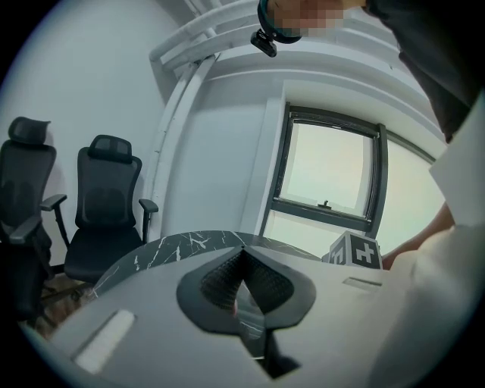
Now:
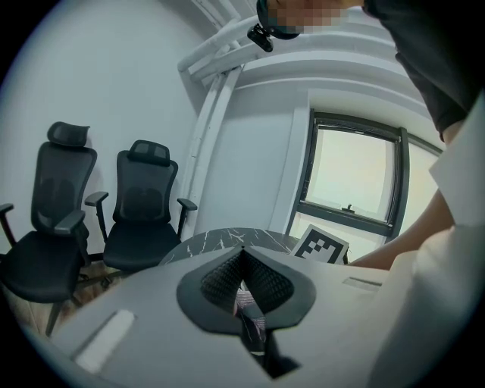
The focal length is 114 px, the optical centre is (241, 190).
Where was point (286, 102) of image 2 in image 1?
[260, 93]
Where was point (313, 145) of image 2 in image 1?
[287, 139]
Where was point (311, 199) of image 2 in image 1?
[286, 196]
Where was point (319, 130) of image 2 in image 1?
[294, 124]
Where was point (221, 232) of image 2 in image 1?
[181, 237]
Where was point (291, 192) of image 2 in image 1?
[262, 189]
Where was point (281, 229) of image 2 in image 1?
[253, 229]
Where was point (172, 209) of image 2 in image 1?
[136, 211]
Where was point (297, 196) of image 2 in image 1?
[270, 193]
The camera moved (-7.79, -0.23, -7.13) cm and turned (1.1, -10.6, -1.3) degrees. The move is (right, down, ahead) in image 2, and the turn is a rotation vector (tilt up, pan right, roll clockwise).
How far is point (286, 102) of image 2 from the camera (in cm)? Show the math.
Same point in image 1: (260, 93)
Lens distortion: too large to triangulate
Depth by eye ~ 73.2 cm
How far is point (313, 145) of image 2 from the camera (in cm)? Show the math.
Same point in image 1: (287, 139)
Lens distortion: too large to triangulate
Depth by eye ~ 86.7 cm
